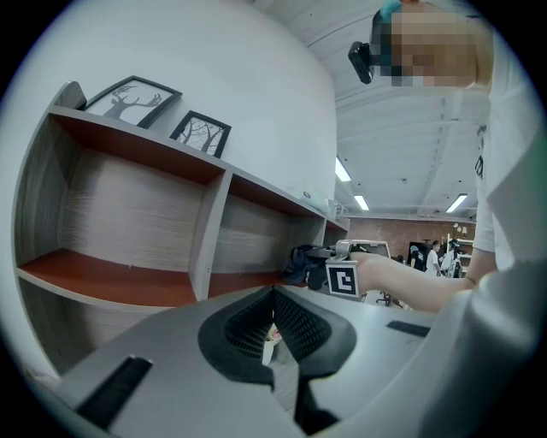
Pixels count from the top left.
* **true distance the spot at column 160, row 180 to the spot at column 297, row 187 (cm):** 31.8
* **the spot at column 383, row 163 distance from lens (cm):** 196.5
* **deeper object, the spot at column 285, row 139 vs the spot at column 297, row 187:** spot at column 285, row 139
